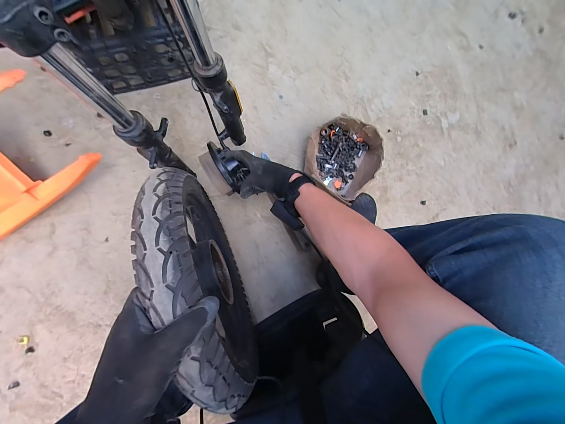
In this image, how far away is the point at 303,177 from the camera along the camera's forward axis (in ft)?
1.40

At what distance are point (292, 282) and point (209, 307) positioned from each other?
1.431ft

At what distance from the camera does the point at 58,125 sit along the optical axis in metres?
0.60

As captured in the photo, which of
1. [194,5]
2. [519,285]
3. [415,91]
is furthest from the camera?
[415,91]

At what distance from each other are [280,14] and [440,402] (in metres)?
0.86

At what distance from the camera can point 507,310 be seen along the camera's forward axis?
0.21 metres

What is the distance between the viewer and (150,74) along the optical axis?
59.1 centimetres

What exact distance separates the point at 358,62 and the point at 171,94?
20.82 inches

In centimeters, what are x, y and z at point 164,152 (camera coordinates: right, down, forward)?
(-19.3, -9.7, 39.6)

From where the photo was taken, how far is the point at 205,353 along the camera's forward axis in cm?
25.3

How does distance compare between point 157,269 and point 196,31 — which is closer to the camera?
point 157,269

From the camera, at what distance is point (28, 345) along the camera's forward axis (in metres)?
0.56

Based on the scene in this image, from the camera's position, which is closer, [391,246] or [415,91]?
[391,246]

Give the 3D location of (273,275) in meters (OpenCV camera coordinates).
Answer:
(-0.024, 0.170, 0.651)

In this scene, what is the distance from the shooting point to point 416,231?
0.37 metres

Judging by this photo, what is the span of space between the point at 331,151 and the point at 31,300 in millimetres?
820

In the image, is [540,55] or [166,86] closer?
[166,86]

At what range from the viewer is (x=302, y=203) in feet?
1.32

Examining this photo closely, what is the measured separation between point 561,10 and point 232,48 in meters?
1.13

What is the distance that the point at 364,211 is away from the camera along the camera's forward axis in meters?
0.63

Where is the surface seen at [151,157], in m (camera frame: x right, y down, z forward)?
(-0.198, -0.083, 0.366)

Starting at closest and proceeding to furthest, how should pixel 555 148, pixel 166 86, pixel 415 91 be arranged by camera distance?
pixel 166 86 → pixel 415 91 → pixel 555 148

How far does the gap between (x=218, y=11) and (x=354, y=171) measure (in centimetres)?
57.0
